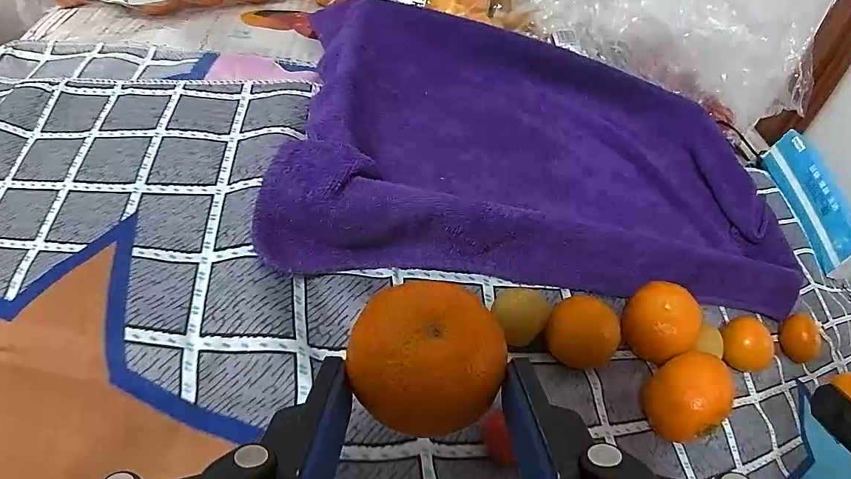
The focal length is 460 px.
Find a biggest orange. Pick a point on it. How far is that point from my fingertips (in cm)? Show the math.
Where the fingertips would meet: at (425, 372), depth ~ 13.1 cm
Biggest orange: at (427, 352), depth ~ 10.1 cm
Ahead = object depth - fingertip depth = 10.1 - 13.1 = -3.0 cm
Right of the fingertips ~ 0.1 cm
Down from the fingertips ~ -1.3 cm
Total distance = sqrt(ahead**2 + right**2 + down**2) = sqrt((-3.0)**2 + 0.1**2 + (-1.3)**2) = 3.3 cm
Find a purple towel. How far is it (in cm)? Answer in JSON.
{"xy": [460, 145], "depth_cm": 25.9}
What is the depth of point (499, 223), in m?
0.185
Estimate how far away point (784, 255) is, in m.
0.263
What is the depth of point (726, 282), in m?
0.229
